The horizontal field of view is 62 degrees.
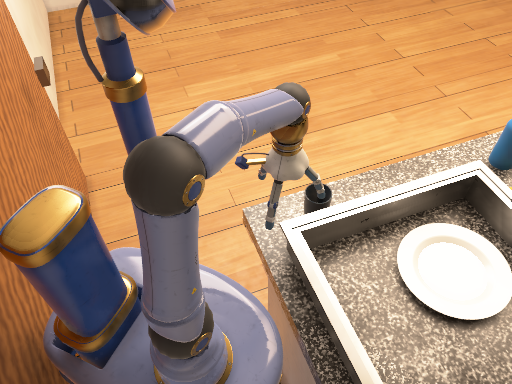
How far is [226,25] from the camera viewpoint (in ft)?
11.860

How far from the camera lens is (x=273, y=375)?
86.1 centimetres

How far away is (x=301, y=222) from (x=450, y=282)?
14.62 inches

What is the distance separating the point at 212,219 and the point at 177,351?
62.13 inches

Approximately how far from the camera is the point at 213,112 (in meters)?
0.543

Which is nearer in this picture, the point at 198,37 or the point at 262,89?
the point at 262,89

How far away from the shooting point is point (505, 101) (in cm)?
288.2

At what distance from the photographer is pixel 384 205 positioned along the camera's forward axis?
1047mm

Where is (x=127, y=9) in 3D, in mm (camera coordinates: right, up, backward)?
(-120, 170, -402)

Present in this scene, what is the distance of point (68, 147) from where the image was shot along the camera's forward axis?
7.187ft

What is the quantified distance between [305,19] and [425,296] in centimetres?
319.0

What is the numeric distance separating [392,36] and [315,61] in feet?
2.410

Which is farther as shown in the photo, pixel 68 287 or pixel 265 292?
pixel 265 292

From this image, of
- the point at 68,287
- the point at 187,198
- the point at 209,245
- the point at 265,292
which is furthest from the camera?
the point at 209,245

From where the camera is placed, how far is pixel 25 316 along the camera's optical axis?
0.975 m

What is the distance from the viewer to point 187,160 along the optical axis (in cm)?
48.6

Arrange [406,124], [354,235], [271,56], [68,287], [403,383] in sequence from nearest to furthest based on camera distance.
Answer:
[68,287], [403,383], [354,235], [406,124], [271,56]

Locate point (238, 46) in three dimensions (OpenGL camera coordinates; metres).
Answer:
(-0.138, 1.148, -3.394)

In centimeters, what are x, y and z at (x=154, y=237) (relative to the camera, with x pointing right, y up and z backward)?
(-12.5, -5.6, -53.0)

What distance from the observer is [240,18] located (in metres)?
3.690

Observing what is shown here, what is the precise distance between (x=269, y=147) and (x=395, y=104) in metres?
0.943

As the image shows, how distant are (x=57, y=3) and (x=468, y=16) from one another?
11.691ft
